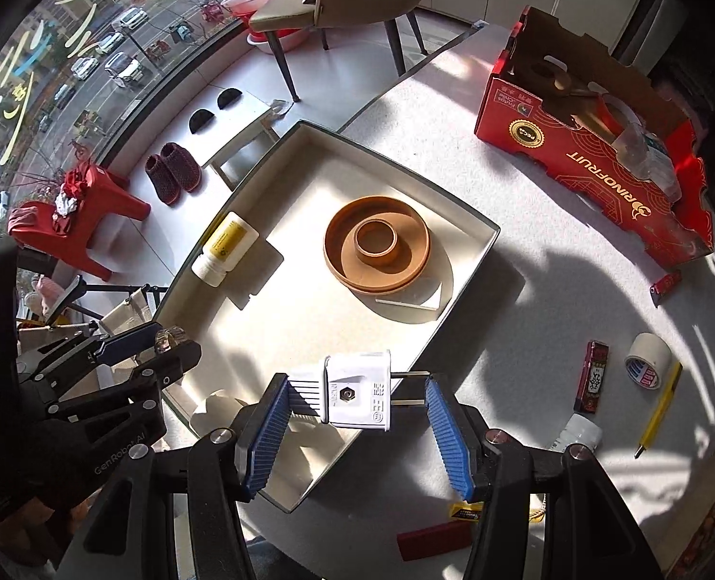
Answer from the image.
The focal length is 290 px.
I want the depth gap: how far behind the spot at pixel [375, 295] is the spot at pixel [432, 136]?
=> From the camera, the spot at pixel [432, 136] is more distant than the spot at pixel [375, 295] by 44 millimetres.
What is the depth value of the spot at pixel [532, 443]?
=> The range from the camera to the spot at pixel [532, 443] is 201 millimetres.
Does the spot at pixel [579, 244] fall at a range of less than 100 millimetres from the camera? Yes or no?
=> No
